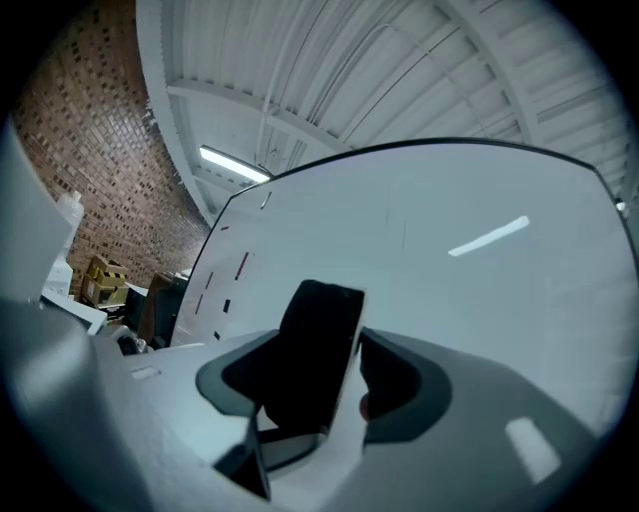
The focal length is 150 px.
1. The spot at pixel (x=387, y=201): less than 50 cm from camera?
yes
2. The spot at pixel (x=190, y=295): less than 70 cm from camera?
yes
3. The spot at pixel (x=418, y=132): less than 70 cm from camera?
no
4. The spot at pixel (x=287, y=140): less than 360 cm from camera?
yes
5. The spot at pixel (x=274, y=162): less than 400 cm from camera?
yes
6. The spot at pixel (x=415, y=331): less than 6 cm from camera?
no
